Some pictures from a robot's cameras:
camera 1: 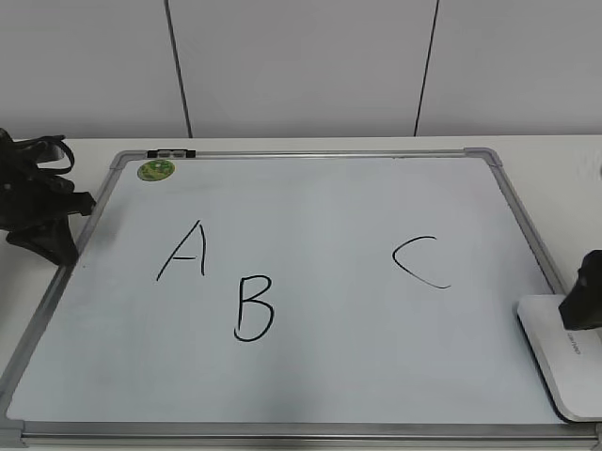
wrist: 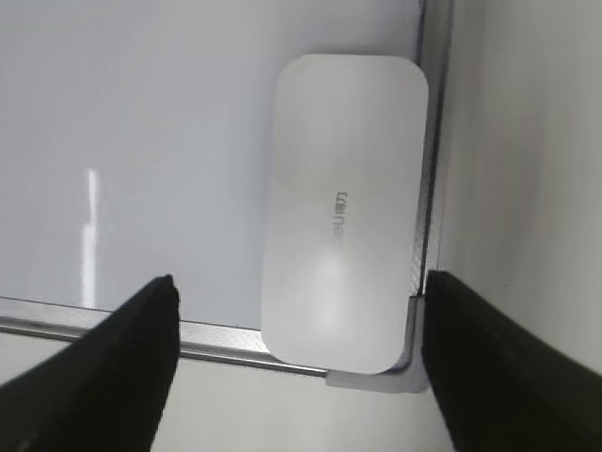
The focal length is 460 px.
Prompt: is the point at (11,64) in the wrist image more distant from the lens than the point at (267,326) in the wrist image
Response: Yep

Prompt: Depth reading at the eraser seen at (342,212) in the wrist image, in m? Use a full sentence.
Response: The depth of the eraser seen at (342,212) in the wrist image is 0.198 metres.

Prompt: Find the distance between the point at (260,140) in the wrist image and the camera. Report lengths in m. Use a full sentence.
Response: Along the camera's viewing axis, the point at (260,140) in the wrist image is 0.226 metres out.

